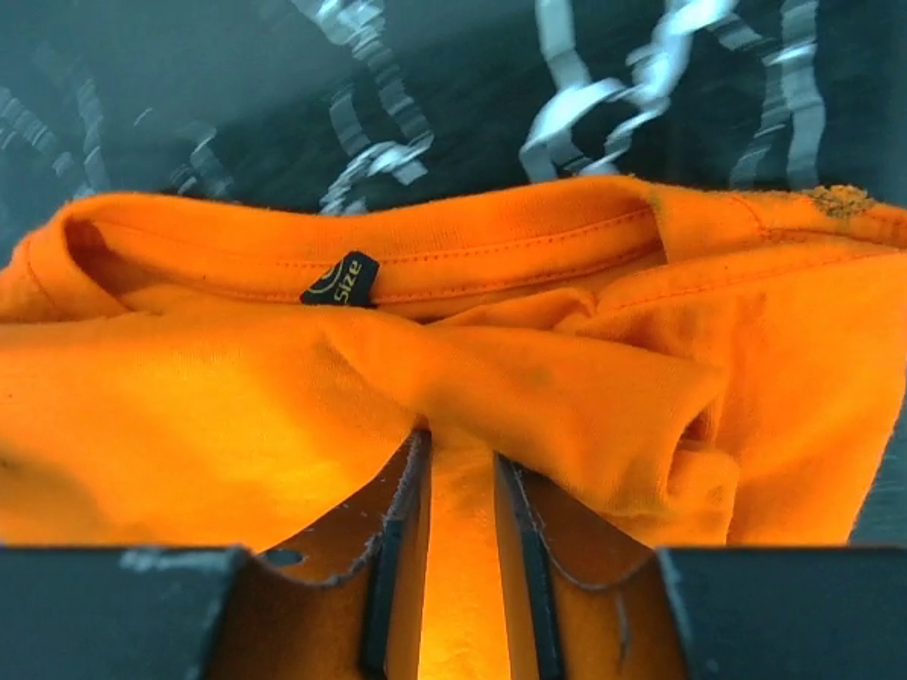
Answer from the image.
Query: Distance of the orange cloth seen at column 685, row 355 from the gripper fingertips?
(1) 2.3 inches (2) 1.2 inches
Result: 1
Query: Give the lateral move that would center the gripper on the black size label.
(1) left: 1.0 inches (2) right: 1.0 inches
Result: 1
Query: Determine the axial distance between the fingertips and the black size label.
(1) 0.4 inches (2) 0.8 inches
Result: 2
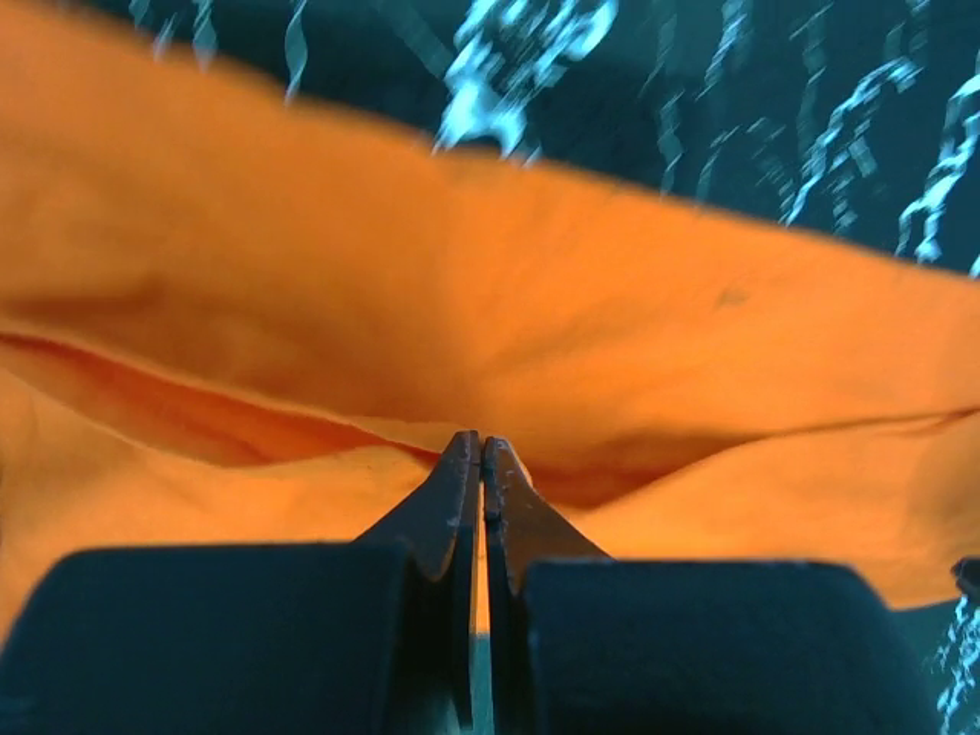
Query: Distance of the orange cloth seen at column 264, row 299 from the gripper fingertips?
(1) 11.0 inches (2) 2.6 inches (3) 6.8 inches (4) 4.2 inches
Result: 4
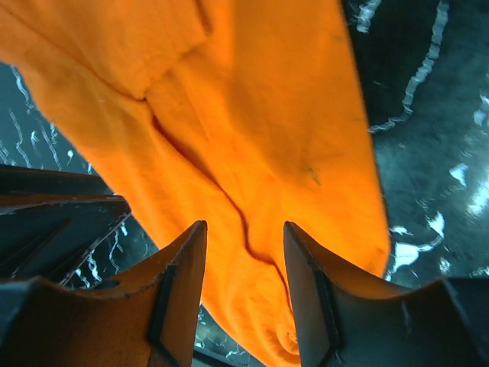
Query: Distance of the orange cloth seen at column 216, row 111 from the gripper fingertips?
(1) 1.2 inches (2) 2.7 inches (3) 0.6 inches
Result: 2
